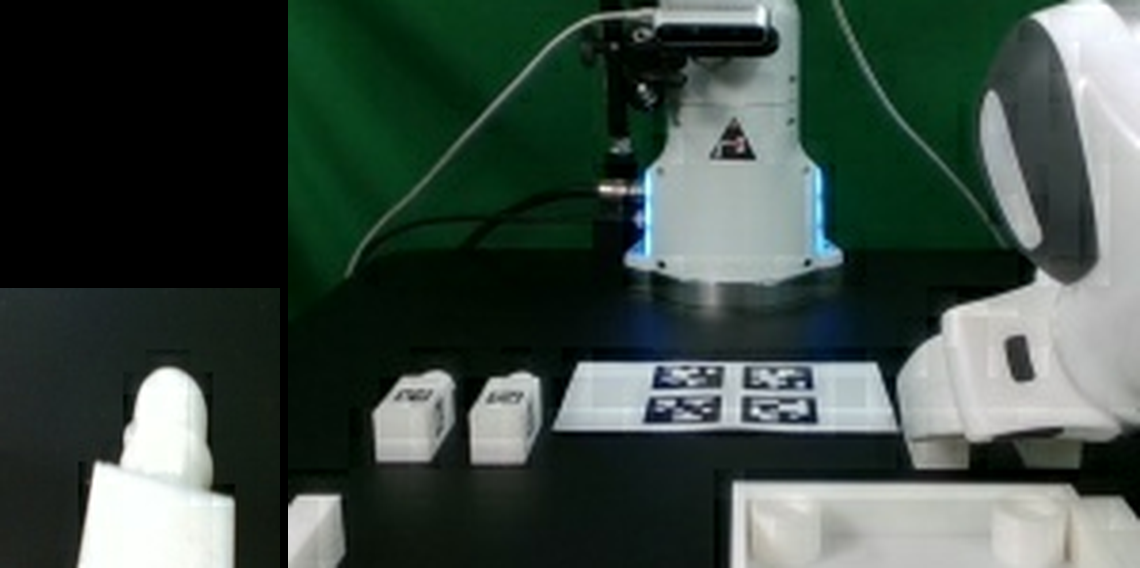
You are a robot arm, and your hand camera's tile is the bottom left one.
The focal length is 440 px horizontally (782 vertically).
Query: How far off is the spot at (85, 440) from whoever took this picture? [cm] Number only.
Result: 13.6
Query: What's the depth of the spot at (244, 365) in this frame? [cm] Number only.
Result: 15.4
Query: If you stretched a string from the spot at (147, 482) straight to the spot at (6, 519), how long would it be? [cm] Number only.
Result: 4.9
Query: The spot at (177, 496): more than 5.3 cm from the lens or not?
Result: yes
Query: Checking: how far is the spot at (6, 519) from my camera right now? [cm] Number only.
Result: 12.4
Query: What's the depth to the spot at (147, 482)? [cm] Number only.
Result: 9.3
